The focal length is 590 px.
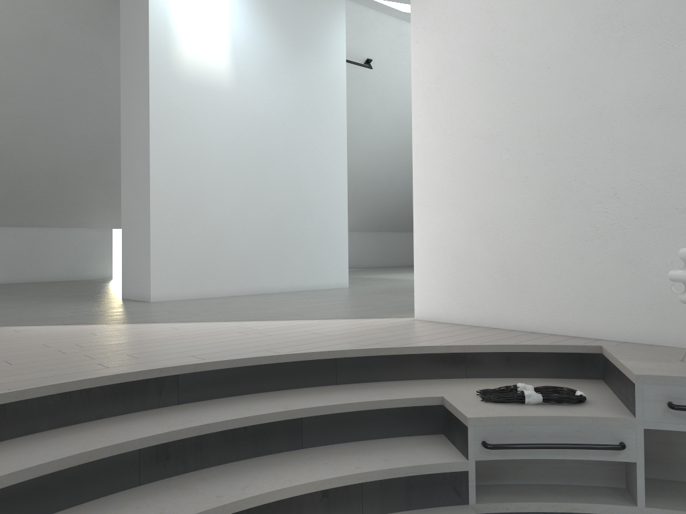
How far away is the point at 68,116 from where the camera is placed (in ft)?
27.2

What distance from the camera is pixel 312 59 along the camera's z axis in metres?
7.28

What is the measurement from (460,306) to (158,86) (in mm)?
3836

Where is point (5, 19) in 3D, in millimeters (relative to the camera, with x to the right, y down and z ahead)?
(-3867, -2526, 6808)

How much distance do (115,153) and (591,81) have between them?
7728 millimetres

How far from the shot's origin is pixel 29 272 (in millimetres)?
9752

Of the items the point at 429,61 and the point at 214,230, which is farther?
the point at 214,230

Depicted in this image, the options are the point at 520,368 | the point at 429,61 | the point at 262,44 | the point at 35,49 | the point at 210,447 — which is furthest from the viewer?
the point at 35,49

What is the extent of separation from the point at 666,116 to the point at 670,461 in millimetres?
1650

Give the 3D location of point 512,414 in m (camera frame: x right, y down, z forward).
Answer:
(0.69, 0.71, 2.41)

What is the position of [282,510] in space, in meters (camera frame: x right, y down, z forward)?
(-0.22, 0.97, 2.12)

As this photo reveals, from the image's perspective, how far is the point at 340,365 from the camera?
2.97 metres

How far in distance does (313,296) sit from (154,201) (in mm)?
1875

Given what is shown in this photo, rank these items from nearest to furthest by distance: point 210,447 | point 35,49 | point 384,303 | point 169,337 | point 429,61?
point 210,447, point 169,337, point 429,61, point 384,303, point 35,49

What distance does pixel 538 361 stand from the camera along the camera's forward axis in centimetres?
307

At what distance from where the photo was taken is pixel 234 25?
6.52m

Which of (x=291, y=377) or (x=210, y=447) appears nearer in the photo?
(x=210, y=447)

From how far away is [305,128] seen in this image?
7187mm

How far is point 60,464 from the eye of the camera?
6.44 feet

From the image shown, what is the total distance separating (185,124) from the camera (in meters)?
6.11

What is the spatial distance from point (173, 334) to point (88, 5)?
528cm

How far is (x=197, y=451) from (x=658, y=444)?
198cm

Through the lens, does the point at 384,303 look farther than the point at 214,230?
No
